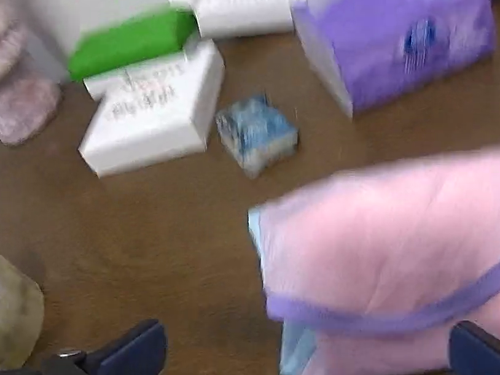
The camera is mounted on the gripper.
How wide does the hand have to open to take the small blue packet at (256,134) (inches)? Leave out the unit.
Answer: 2.1
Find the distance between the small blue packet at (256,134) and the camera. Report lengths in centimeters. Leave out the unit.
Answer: 35.2
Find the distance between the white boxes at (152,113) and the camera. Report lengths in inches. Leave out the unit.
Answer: 15.3
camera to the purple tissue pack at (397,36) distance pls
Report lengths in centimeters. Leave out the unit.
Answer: 31.3
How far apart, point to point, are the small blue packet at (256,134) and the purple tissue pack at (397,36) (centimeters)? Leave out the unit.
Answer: 13.1
